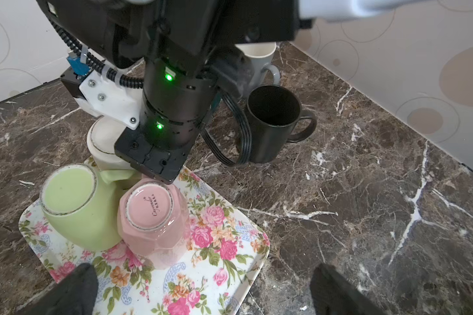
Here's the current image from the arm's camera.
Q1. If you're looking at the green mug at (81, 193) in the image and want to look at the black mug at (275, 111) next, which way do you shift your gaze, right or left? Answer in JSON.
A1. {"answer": "right"}

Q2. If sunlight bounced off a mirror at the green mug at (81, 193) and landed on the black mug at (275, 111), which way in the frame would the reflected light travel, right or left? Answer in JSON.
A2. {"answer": "right"}

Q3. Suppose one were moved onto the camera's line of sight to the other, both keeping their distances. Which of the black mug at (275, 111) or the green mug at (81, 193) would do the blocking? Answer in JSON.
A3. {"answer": "the green mug"}

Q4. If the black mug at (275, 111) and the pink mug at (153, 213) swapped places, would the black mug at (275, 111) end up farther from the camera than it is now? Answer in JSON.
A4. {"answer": "no"}

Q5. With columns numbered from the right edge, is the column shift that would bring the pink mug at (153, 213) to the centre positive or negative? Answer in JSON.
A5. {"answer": "negative"}

